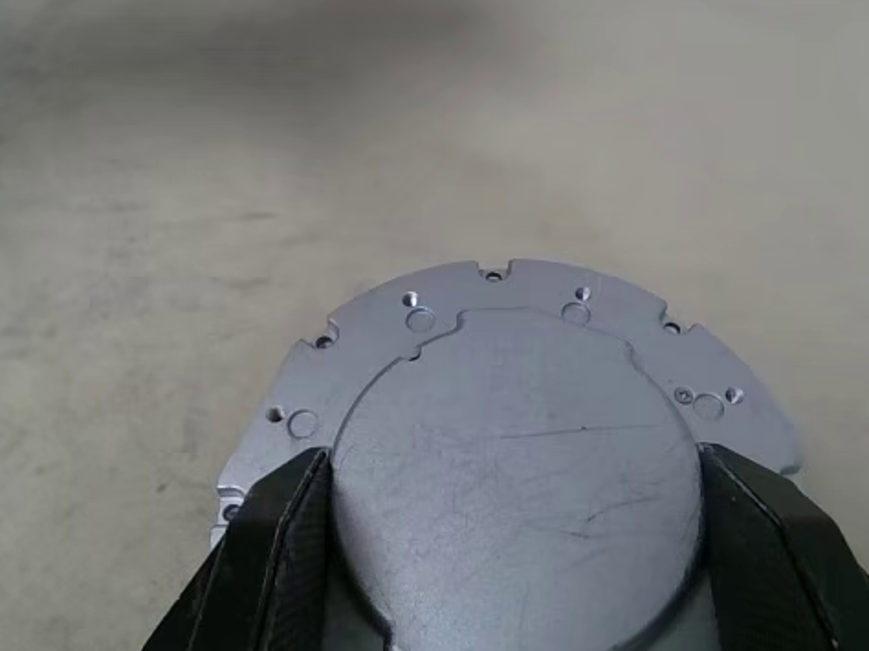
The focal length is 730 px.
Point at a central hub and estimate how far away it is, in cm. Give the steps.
Position in the image: (521, 525)
Opposite edges: (352, 575), (681, 421)
Span in the image = √((681 − 352)² + (575 − 421)²) = 363 px
Real span ≈ 5.1 cm
Depth = focal length × real span ÷ span in the image = 730 × 5.1 ÷ 363 = 10.3 cm
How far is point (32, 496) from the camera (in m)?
0.13
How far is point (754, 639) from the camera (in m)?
0.08
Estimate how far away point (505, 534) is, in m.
0.10
